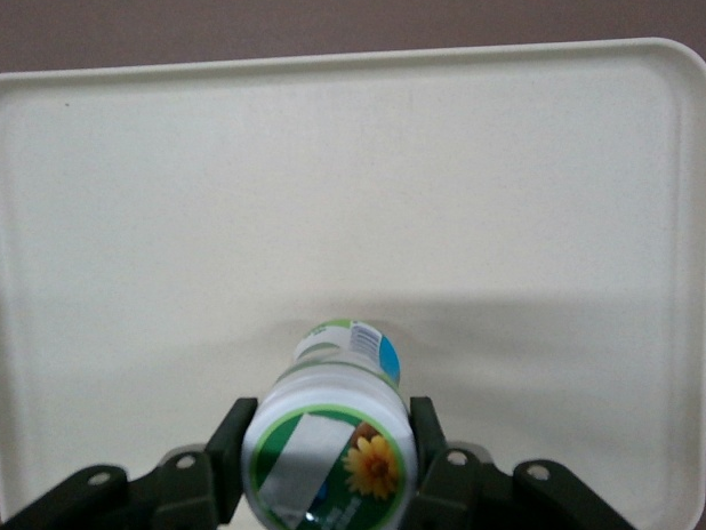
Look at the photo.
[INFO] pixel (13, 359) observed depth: 24.9 cm
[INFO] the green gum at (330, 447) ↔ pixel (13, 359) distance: 22.1 cm
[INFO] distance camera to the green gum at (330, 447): 12.7 cm
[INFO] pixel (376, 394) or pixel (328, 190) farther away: Pixel (328, 190)
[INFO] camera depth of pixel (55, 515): 8.9 cm
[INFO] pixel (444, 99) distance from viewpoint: 22.5 cm
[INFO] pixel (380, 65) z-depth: 22.5 cm
